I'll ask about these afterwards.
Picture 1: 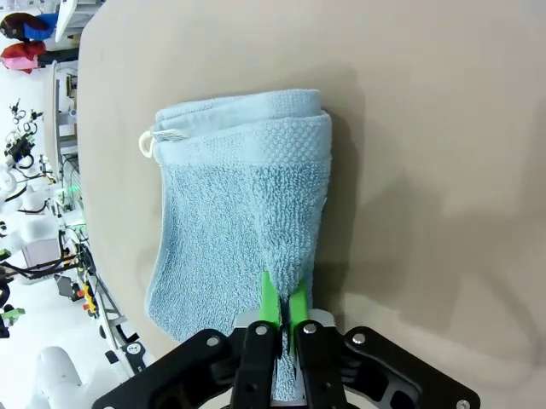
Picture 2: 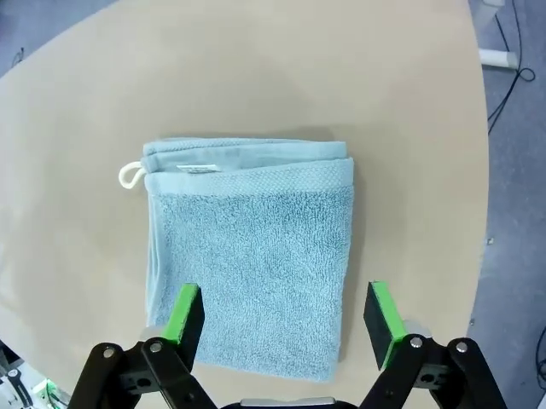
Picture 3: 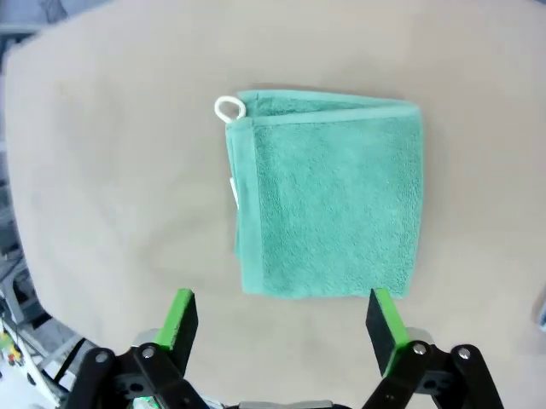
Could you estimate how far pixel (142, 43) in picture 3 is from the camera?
The depth is 29.6cm.
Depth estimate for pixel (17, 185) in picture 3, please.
Close to 47.1cm.
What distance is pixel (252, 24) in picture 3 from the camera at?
I'd estimate 25.7cm.
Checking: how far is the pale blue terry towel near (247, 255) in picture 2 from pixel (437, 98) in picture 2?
18.3cm
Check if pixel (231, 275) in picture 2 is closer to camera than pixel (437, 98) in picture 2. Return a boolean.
false
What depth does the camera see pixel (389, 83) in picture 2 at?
I'd say 20.2cm.
